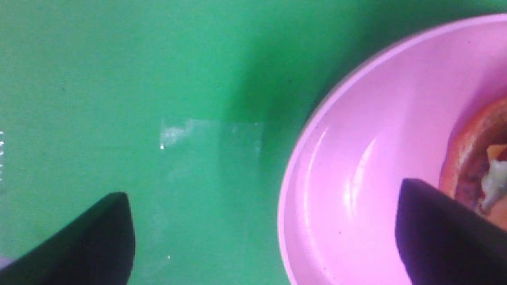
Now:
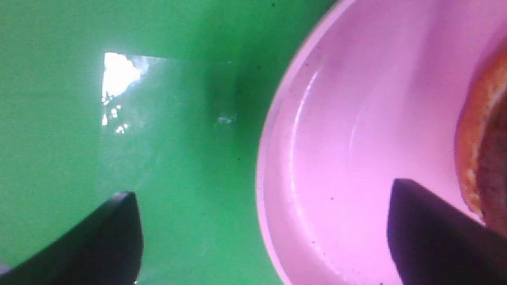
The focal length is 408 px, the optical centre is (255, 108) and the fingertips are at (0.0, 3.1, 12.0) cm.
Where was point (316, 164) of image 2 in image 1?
[326, 204]
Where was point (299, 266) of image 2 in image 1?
out of view
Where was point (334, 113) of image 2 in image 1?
[340, 164]
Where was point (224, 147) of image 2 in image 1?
[251, 190]
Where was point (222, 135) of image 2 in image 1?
[250, 181]
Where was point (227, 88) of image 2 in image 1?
[254, 144]
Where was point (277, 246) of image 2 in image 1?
[294, 269]
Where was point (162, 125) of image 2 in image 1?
[202, 172]
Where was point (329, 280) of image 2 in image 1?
out of view
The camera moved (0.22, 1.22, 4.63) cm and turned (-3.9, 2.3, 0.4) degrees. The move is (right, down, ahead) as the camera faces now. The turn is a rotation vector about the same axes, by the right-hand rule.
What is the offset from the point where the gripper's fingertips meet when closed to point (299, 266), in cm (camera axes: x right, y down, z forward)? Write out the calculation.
In image 1: out of view, so can't triangulate
Estimated depth ≈ 19.0 cm
Right of the camera = (x - centre x) * depth / focal length = (299 - 255) * 19.0 / 408 = 2.0 cm
Down from the camera = (y - centre y) * depth / focal length = (266 - 108) * 19.0 / 408 = 7.4 cm
Offset = (right, down, depth) - fingertips = (2.0, 7.4, 19.0) - (0.0, 3.1, 12.0) = (2.0, 4.3, 7.0) cm
Between the fingers? no
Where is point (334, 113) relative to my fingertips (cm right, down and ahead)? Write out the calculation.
In image 1: (340, 164)
Lens distortion: small
Without the rotation = (340, 164) rotated by (3.9, -2.3, -0.4) degrees = (323, 135)
Shift in y = 135 - 113 = 22 px
Pixels from centre = 135 - 108 = 27 px
Depth = (focal length * move down - pixels from centre * move ahead) / shift = (408 * 1.22 - 27 * 4.63) / 22 = (497.76 - 125.01) / 22 = 372.75 / 22 = 16.9 cm
Right of the camera = (x - centre x) * depth / focal length = (334 - 255) * 16.9 / 408 = 3.3 cm
Down from the camera = (y - centre y) * depth / focal length = (113 - 108) * 16.9 / 408 = 0.2 cm
Offset = (right, down, depth) - fingertips = (3.3, 0.2, 16.9) - (0.0, 3.1, 12.0) = (3.3, -2.9, 4.9) cm
Between the fingers? no
